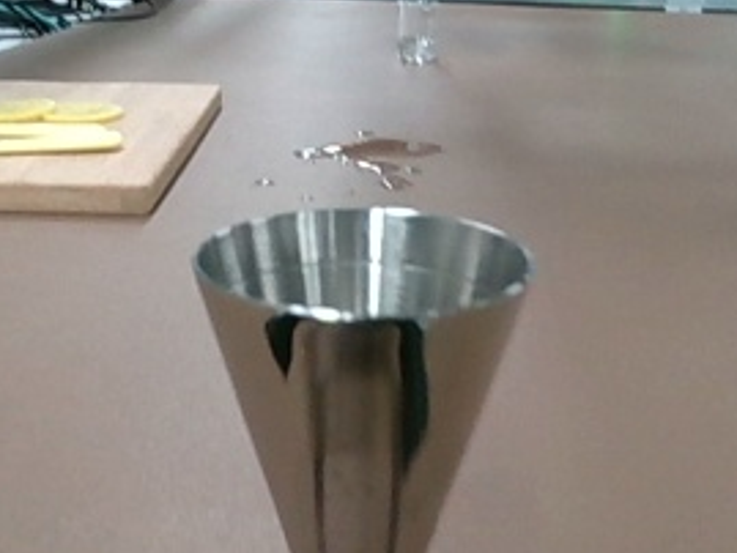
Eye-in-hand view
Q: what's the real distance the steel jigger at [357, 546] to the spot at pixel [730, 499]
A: ~20.5 cm
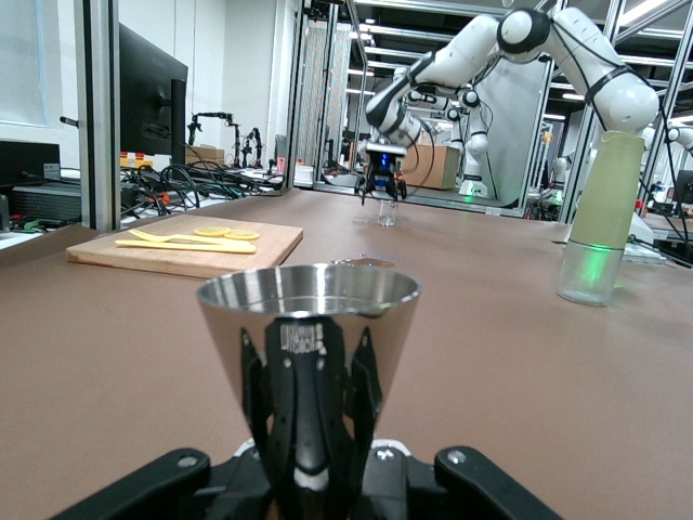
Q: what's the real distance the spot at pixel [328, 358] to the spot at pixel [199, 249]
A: ~51.5 cm
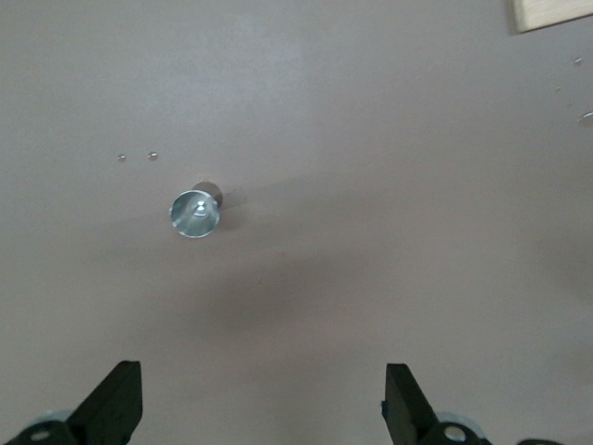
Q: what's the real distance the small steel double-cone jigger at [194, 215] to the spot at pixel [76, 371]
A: ~31.1 cm
